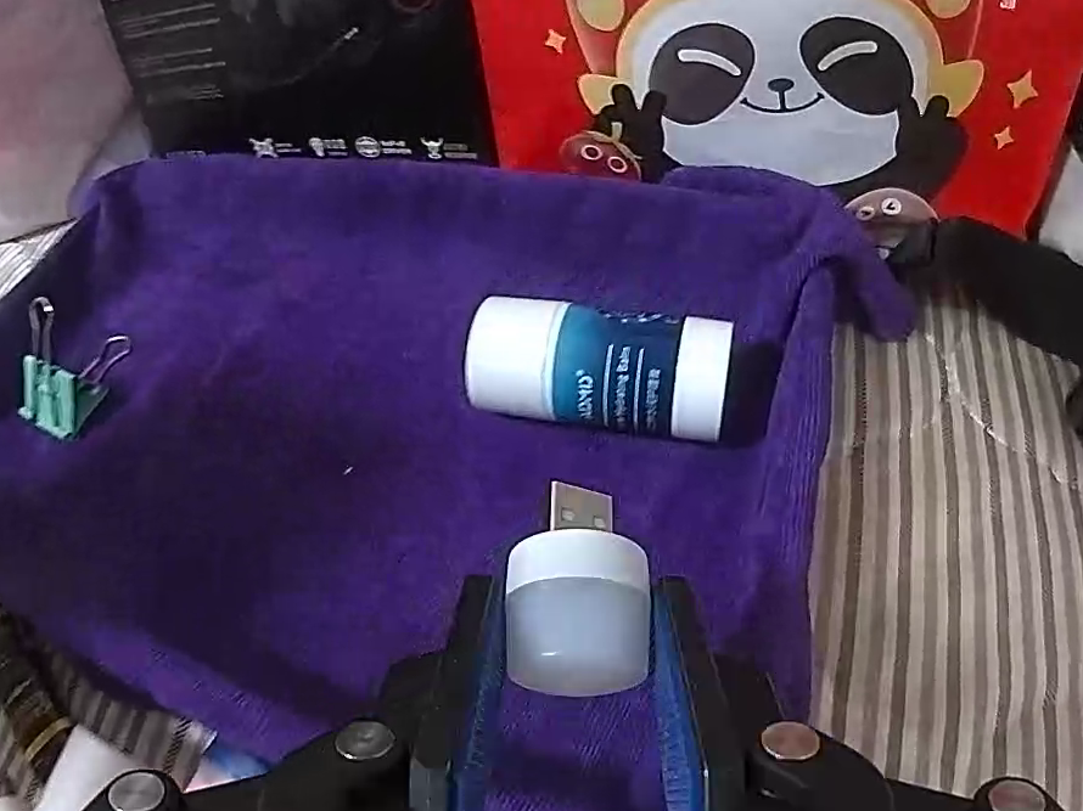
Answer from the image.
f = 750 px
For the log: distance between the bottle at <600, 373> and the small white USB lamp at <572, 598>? Approximately 0.102 meters.
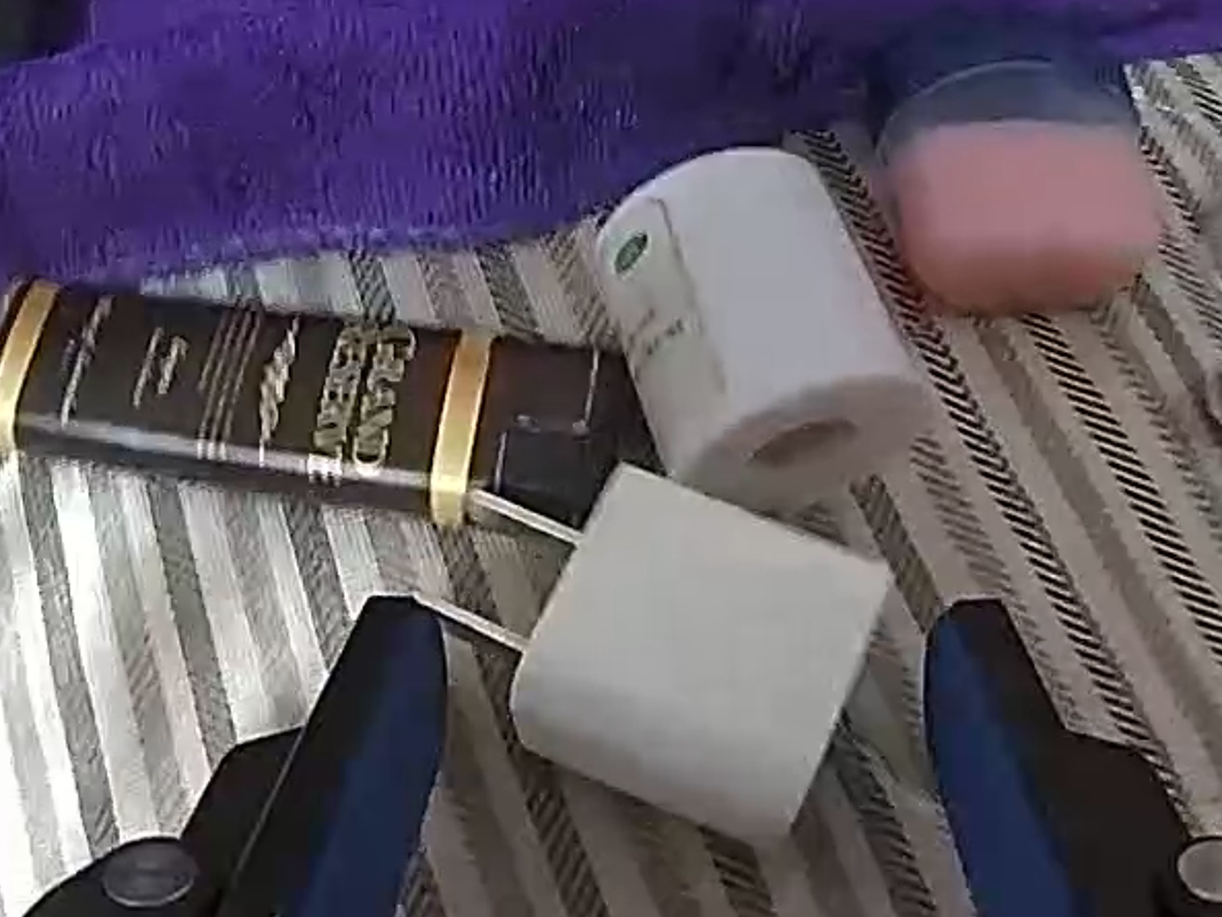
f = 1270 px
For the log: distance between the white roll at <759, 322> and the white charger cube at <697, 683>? Approximately 0.037 meters.
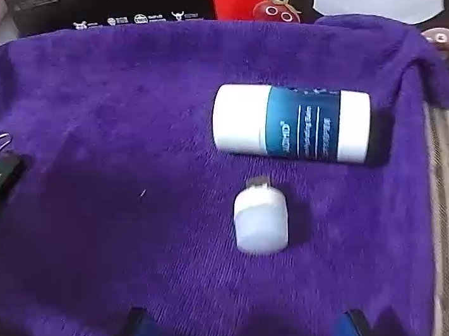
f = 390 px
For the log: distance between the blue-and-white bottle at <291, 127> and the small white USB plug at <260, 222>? Approximately 0.048 meters.
